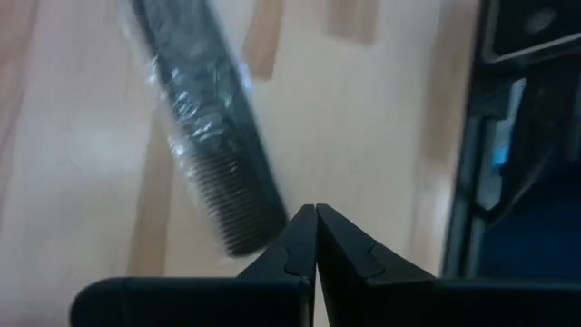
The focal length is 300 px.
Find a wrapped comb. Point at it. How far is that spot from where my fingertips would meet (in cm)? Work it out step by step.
Where the fingertips would meet: pixel (319, 217), depth ~ 11.0 cm
Wrapped comb: pixel (207, 136), depth ~ 11.8 cm
Forward = object depth - fingertip depth = 11.8 - 11.0 = 0.8 cm
Right of the fingertips ~ -4.4 cm
Down from the fingertips ~ -3.1 cm
Straight-line distance = sqrt(forward**2 + right**2 + down**2) = sqrt(0.8**2 + (-4.4)**2 + (-3.1)**2) = 5.4 cm
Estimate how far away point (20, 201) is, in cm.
10.5
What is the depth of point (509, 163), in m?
0.138
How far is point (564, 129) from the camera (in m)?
0.116
